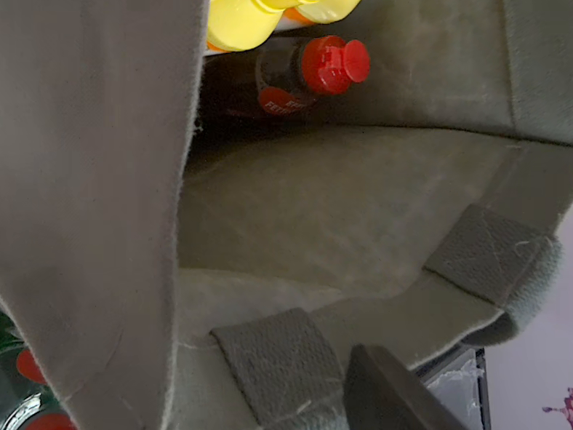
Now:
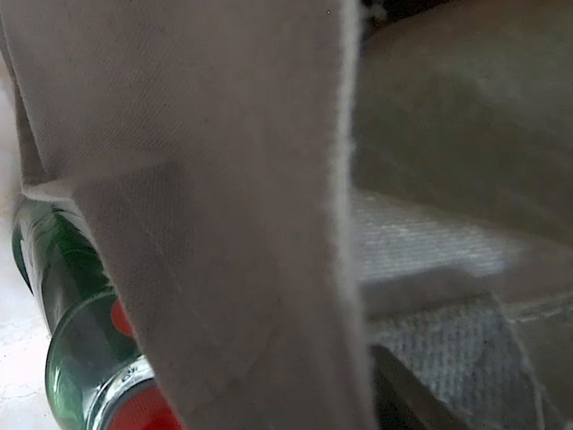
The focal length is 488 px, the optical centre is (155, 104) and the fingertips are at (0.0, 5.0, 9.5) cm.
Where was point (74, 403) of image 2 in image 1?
out of view
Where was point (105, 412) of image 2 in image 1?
out of view
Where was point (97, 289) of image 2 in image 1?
[5, 344]
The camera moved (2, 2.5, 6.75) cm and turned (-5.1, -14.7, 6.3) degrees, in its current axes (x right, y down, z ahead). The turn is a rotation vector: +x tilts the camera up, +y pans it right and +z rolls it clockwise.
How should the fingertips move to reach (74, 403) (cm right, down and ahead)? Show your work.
In image 1: out of view, so can't triangulate
Depth by eye ~ 14.4 cm
Right of the camera ~ -2.4 cm
Down from the camera ~ 8.3 cm
From the fingertips = (right, down, depth) - fingertips = (-2.4, 8.3, 14.4) - (0.0, 5.0, 9.5) = (-2.4, 3.3, 4.9) cm
Between the fingers? no
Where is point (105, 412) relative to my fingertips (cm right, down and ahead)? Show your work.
In image 1: out of view, so can't triangulate
Depth by eye ~ 13.1 cm
Right of the camera ~ -1.3 cm
Down from the camera ~ 7.8 cm
From the fingertips = (right, down, depth) - fingertips = (-1.3, 7.8, 13.1) - (0.0, 5.0, 9.5) = (-1.3, 2.8, 3.6) cm
Between the fingers? no
